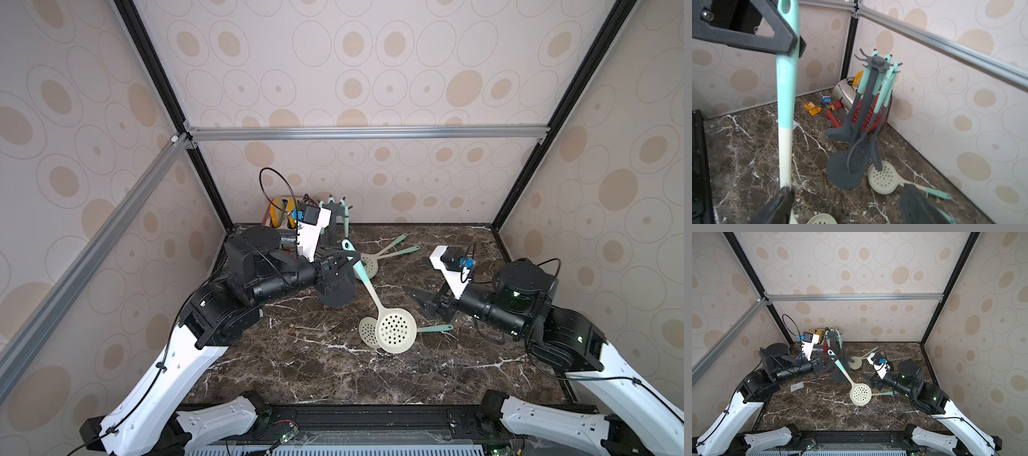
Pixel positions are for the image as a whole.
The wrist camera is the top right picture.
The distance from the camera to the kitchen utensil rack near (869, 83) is 343mm.
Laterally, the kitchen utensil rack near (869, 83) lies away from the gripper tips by 44mm right.
